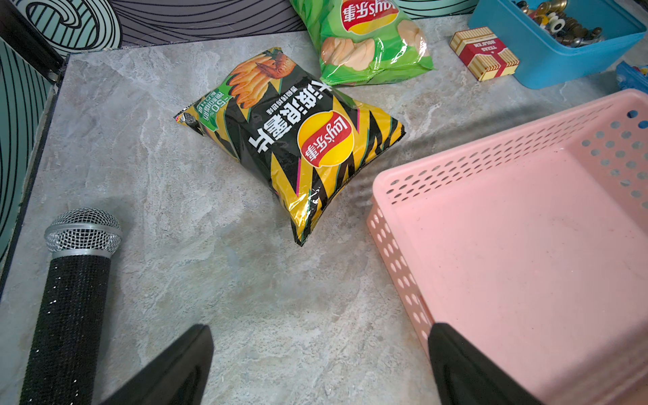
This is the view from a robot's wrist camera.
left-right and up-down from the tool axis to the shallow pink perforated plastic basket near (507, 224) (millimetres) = right: 220 / down: 50
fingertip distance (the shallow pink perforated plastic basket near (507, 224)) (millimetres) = 279
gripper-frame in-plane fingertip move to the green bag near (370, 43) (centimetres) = right: 6.4 / up: 13.1
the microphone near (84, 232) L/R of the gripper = left
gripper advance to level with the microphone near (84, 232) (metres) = 0.101
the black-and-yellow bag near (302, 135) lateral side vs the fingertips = left
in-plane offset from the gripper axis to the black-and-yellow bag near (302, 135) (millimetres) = left: 17 / up: 45
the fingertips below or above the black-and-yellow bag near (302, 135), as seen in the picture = below
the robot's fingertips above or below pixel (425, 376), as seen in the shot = above
